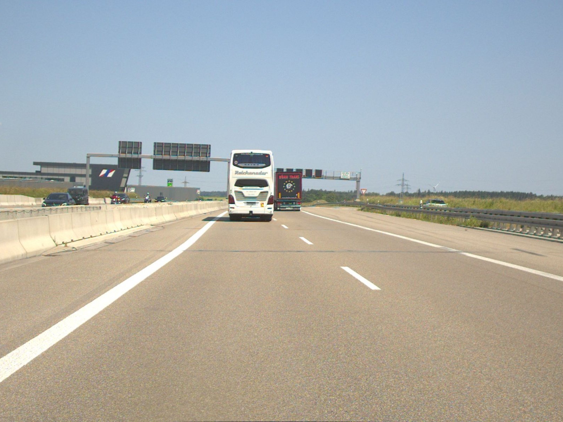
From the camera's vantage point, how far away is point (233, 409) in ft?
28.2

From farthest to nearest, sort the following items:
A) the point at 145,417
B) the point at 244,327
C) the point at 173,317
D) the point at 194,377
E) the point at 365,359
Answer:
1. the point at 173,317
2. the point at 244,327
3. the point at 365,359
4. the point at 194,377
5. the point at 145,417

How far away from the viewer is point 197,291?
18954 millimetres

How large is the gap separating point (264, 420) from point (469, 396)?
190cm

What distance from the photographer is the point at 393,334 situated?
43.7 feet

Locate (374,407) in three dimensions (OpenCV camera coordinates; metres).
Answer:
(0.67, 1.42, 8.78)

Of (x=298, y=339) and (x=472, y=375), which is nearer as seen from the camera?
(x=472, y=375)

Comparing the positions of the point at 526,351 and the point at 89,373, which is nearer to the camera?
the point at 89,373

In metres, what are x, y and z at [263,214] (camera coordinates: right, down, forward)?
(-0.99, 0.21, 66.23)

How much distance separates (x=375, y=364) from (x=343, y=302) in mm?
6135

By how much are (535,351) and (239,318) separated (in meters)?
4.16

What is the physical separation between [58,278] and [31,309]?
18.0 feet

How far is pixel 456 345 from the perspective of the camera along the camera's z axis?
486 inches

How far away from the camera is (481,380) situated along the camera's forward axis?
10154mm

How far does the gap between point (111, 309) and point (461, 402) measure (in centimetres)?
775

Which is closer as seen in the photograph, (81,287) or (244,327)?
(244,327)

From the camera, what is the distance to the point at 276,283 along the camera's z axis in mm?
20693

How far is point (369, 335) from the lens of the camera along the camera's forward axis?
13238 mm

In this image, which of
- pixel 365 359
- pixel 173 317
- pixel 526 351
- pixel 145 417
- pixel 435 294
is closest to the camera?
pixel 145 417

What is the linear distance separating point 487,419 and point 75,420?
111 inches

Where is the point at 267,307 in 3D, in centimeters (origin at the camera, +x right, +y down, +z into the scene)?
(-19, 130, 1633)

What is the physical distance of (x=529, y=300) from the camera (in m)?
17.9

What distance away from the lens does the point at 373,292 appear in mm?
18799
